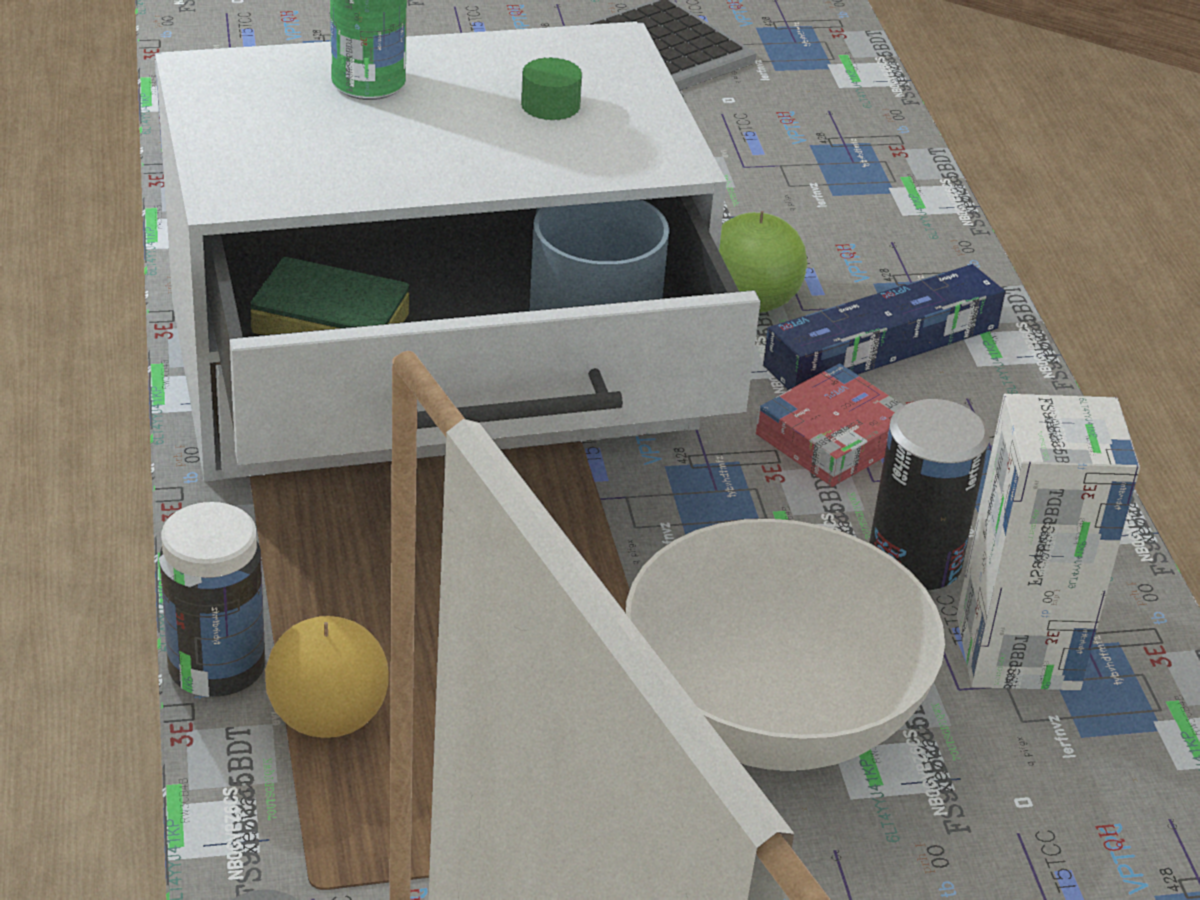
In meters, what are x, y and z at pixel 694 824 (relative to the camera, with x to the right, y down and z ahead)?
(0.034, 0.134, 0.825)

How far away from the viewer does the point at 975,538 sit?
1.506 metres

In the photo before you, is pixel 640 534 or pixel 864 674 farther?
pixel 640 534

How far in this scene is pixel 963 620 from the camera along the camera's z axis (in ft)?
5.034

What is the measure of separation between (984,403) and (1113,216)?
1.948m

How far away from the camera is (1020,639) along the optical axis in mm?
1477

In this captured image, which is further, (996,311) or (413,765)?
(996,311)

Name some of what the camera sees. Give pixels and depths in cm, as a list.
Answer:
- bowl (790, 638): 151.1 cm
- box (885, 326): 175.2 cm

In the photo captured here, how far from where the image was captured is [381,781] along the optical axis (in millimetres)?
1405

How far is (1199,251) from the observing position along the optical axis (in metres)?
3.533

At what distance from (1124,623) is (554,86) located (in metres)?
0.537

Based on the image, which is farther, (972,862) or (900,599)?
(900,599)

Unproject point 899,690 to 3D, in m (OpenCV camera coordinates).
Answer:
(0.189, 0.152, 1.451)

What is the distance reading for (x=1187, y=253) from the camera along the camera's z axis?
3.527 metres

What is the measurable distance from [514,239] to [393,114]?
13.3 centimetres

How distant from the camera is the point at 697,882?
83.4cm

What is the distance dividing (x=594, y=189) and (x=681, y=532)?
24.8 centimetres

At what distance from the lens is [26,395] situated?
3.080 meters
